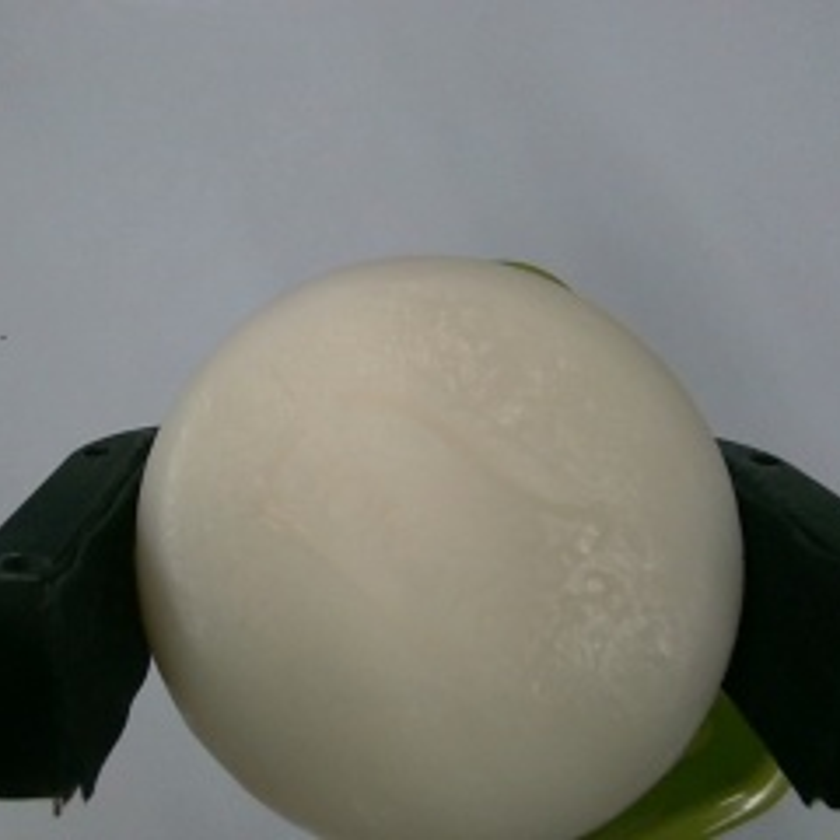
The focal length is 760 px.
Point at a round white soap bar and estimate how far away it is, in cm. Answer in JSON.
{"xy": [439, 526], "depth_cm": 6.8}
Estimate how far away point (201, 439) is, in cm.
7.5
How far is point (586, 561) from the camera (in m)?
0.07
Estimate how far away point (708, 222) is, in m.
0.22
